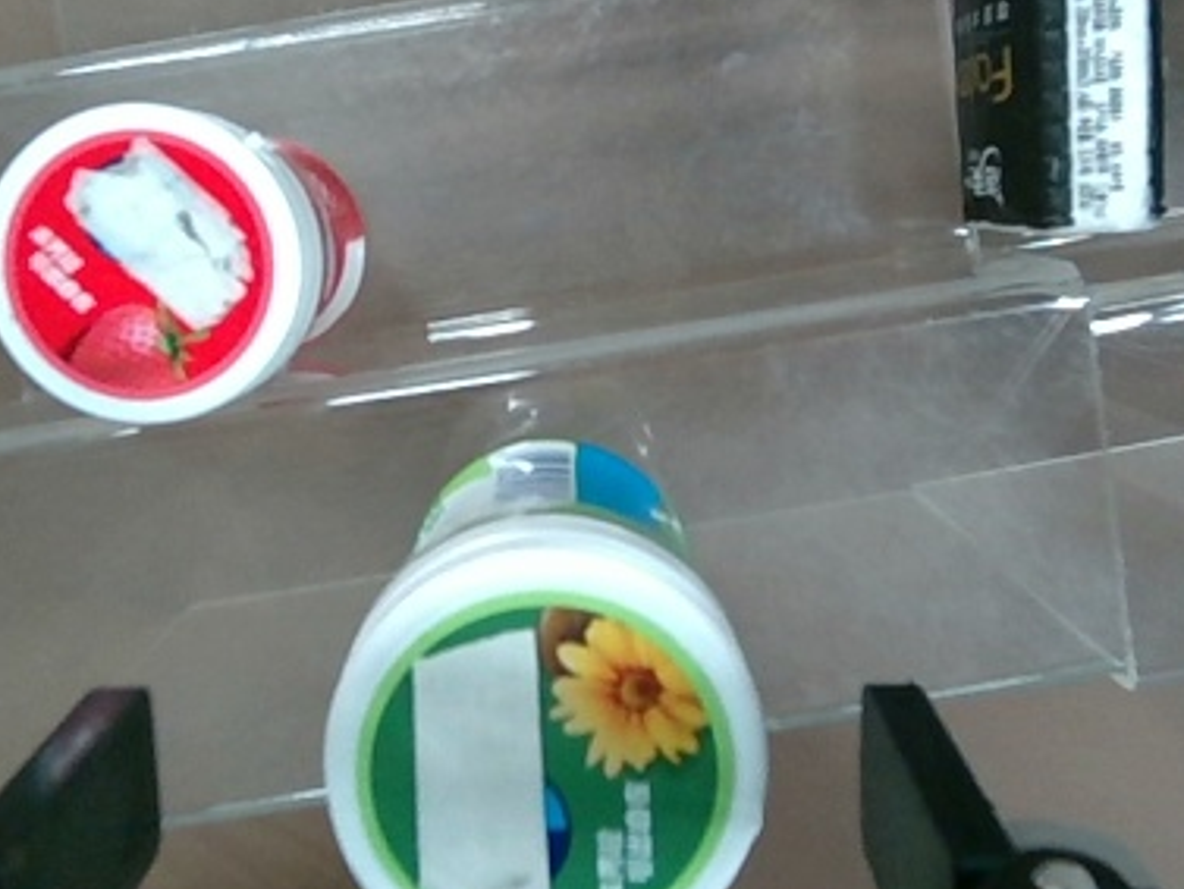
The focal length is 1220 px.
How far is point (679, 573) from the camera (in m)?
0.153
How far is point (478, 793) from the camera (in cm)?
14.2
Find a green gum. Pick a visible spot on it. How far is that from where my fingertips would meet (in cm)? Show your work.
Where the fingertips would meet: at (513, 700), depth ≈ 15.5 cm
Green gum: at (548, 755), depth ≈ 14.3 cm
Forward = object depth - fingertip depth = 14.3 - 15.5 = -1.2 cm
Right of the fingertips ≈ 0.5 cm
Down from the fingertips ≈ 0.2 cm
Total distance = sqrt(forward^2 + right^2 + down^2) = sqrt((-1.2)^2 + 0.5^2 + 0.2^2) = 1.3 cm
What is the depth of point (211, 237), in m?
0.202
